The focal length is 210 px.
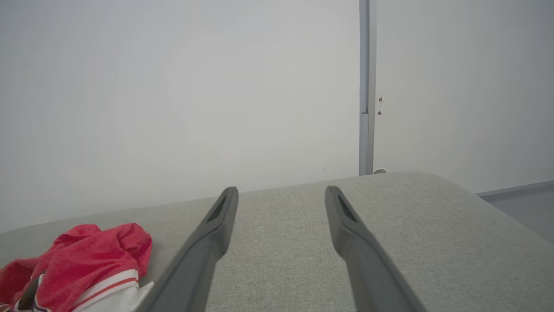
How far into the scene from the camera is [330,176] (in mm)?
623

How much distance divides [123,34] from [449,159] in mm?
970

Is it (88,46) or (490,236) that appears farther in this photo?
(88,46)

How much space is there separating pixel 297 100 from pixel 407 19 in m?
0.357

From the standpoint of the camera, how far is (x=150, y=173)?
58.7 centimetres

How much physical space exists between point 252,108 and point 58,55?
1.520 feet

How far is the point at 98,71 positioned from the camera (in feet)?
1.623

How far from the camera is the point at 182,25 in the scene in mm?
477

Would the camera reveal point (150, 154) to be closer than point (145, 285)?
No

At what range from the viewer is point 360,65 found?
0.526m

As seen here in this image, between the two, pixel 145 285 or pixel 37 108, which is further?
pixel 37 108

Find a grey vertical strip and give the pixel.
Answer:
(365,86)

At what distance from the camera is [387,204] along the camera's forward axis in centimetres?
35.2

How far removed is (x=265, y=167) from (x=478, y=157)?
2.294 feet

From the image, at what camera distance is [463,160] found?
0.693 metres

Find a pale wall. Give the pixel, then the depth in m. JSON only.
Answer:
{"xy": [172, 86], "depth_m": 0.518}

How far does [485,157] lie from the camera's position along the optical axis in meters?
0.695

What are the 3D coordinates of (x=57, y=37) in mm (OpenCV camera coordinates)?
(-495, -265, 465)

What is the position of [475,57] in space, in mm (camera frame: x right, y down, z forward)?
(560, -272, 588)
